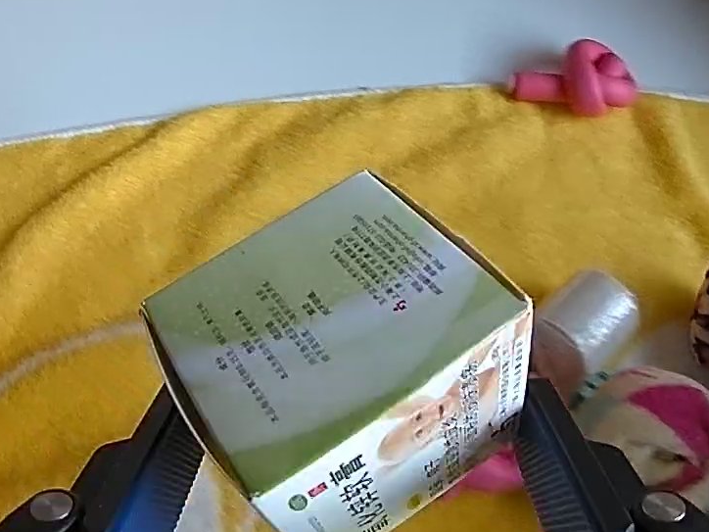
(1) To get rid of the pink knotted foam tube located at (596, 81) with a single half-width crop, which side should I cut away, left or right?
Solution: Right
(2) Which half of the photo would you search to find the pink knotted foam tube, left or right?
Solution: Right
